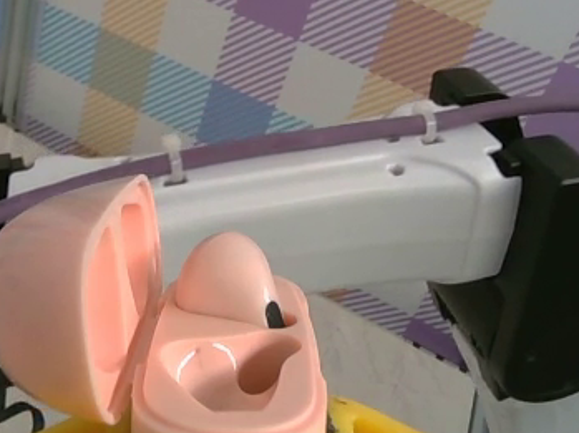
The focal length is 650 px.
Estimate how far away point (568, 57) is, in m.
0.65
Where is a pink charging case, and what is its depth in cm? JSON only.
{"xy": [85, 329], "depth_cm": 6.5}
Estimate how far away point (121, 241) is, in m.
0.08
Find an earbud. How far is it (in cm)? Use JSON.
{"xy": [224, 282], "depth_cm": 8.3}
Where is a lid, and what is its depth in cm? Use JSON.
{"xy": [70, 274], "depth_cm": 6.4}
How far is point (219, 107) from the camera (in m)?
0.84
